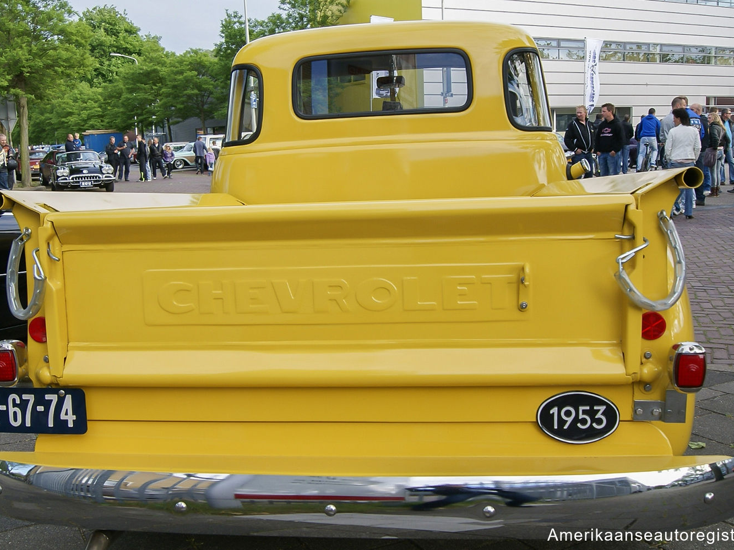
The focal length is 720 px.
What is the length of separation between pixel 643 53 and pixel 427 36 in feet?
112

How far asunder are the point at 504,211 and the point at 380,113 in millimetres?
1903

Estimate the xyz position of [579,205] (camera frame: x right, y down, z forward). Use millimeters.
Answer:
(631, -205, 2136)

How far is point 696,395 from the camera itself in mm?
4425

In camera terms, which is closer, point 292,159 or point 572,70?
point 292,159

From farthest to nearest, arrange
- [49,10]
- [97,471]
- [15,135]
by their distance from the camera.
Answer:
1. [15,135]
2. [49,10]
3. [97,471]

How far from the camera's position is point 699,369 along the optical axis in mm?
2209

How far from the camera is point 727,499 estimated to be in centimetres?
210

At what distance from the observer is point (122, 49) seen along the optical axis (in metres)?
79.7

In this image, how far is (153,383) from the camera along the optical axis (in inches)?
92.5

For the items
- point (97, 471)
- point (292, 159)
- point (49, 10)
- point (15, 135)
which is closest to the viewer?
point (97, 471)

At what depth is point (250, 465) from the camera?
7.42 feet

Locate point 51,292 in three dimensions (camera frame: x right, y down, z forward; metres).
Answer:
(-1.03, 0.06, 2.34)

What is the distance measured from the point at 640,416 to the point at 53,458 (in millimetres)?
1894

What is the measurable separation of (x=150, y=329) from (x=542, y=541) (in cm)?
169

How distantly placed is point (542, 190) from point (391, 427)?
1.72 m

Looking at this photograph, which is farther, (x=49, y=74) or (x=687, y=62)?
(x=687, y=62)

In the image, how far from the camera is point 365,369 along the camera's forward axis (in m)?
2.29

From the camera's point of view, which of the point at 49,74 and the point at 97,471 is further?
the point at 49,74

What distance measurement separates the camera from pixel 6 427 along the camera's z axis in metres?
2.43

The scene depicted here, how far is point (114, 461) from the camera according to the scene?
230cm

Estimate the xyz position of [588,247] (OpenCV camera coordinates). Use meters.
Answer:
(0.68, -0.09, 2.21)

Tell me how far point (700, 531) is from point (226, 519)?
1.90m
